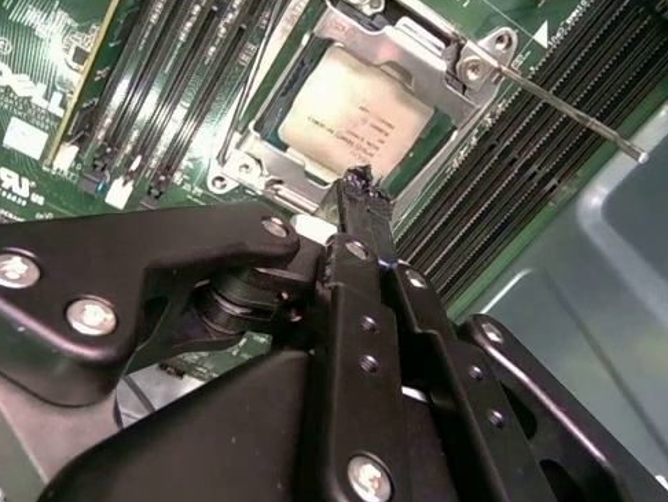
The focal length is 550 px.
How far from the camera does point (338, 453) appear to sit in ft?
0.212

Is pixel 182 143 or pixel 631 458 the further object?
pixel 182 143

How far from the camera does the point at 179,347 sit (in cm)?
10.3

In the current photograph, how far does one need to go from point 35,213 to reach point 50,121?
39mm

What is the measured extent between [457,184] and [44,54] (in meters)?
0.150

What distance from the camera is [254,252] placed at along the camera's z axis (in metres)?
0.105

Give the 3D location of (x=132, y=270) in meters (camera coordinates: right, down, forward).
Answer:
(-0.030, 0.003, 0.080)

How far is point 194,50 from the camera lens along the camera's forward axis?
173 mm

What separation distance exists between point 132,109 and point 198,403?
0.457 feet

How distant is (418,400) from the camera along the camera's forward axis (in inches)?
3.75

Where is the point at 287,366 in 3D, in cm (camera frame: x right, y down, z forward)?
(-0.7, 1.8, 8.5)

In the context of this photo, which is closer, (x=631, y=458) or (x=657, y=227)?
(x=631, y=458)

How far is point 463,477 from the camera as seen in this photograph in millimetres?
79

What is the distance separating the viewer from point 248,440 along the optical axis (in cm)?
6.9

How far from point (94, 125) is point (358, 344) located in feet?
0.455

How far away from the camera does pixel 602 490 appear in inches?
3.70

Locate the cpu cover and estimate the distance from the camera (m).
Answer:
(404, 43), 0.171 m

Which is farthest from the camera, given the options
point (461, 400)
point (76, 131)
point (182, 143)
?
point (182, 143)
